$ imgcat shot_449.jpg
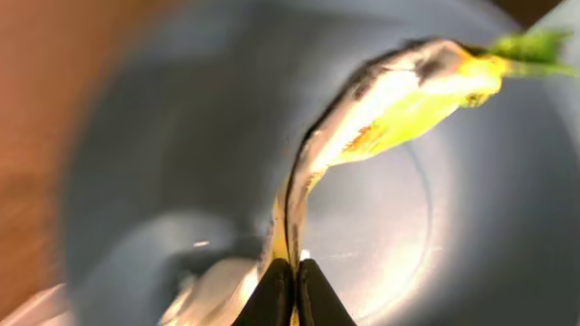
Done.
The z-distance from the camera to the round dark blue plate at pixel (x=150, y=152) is seventeen centimetres.
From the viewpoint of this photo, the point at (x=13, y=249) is seventeen centimetres away.
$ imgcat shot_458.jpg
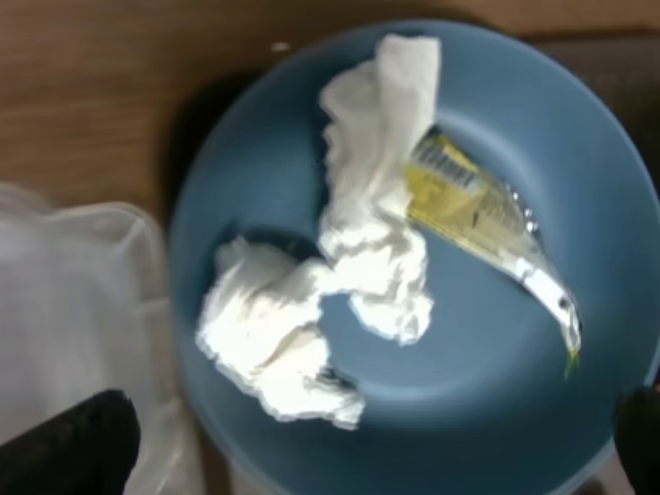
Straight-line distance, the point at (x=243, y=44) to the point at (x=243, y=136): seven centimetres.
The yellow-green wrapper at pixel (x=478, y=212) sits twenty centimetres from the camera.
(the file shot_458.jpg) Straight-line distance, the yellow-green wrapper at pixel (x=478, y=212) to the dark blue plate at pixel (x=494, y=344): seven centimetres.
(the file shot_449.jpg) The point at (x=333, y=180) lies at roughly sixteen centimetres from the camera.
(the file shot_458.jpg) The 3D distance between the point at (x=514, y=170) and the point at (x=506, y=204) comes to four centimetres.
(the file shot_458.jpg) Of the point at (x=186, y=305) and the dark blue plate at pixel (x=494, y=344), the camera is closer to the point at (x=186, y=305).
